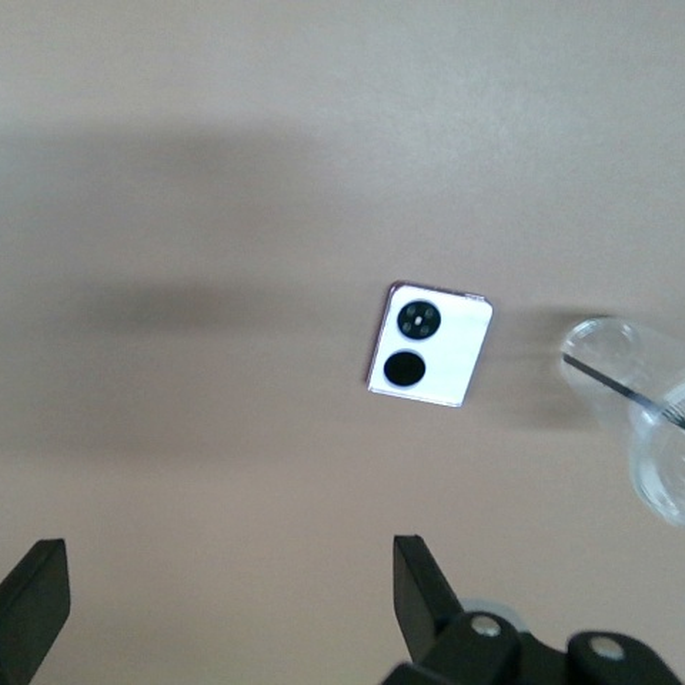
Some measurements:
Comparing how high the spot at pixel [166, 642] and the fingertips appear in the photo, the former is lower.
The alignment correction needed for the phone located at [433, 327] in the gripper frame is 137 millimetres to the right and 43 millimetres up.
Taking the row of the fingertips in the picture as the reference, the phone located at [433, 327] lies above it.
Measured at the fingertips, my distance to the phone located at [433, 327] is 293 millimetres.
